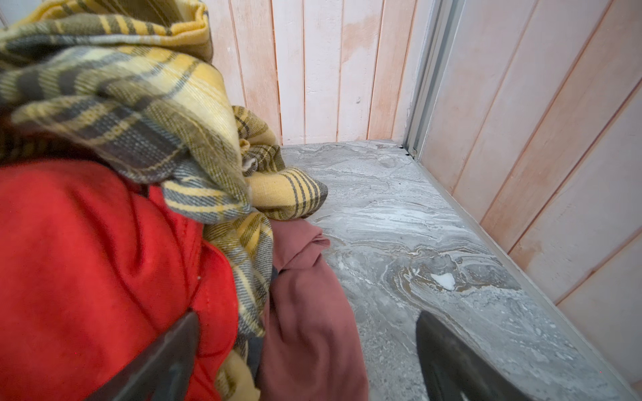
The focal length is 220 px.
### Where should a text box go to avoid covering the plaid at <121, 104>, left or right?
right

### Should a person facing the camera turn right to look at the plaid at <121, 104>?
yes

